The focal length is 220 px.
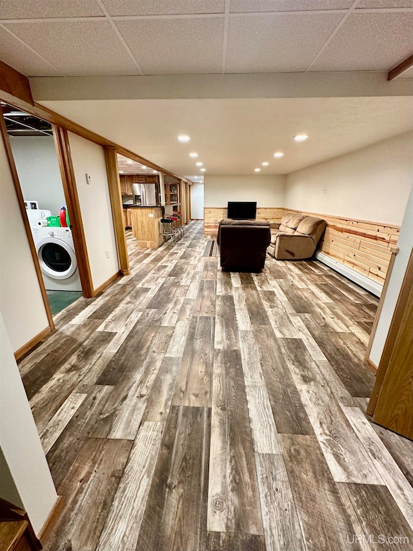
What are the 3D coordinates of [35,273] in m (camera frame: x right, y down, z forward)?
(-1.66, -0.02, 2.10)

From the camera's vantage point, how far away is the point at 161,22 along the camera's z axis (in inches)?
49.0

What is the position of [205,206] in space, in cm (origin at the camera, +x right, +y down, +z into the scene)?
(-4, -249, 779)

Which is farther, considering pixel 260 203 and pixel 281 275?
pixel 260 203

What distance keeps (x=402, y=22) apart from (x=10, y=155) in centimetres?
285

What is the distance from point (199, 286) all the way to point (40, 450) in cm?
269

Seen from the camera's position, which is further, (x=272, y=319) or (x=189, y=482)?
(x=272, y=319)

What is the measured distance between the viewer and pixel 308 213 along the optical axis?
5.59 m

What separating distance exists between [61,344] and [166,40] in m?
2.55

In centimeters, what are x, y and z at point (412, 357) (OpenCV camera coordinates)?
(109, 43, 114)

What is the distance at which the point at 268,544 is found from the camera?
2.78 feet

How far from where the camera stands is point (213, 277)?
12.5ft

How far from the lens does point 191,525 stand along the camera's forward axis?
0.90 metres

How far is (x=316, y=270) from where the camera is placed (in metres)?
4.26

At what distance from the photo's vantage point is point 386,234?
3016mm

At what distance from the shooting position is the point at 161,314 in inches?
101

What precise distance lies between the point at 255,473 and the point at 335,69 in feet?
9.14

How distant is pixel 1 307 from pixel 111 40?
2.12 meters

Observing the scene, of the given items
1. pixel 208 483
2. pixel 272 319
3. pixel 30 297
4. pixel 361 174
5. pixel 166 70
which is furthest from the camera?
pixel 361 174

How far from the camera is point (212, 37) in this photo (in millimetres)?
1349

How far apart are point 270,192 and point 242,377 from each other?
7.23 m

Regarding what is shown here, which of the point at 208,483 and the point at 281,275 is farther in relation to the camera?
the point at 281,275

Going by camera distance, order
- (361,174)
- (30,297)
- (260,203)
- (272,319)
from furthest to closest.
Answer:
(260,203) → (361,174) → (272,319) → (30,297)
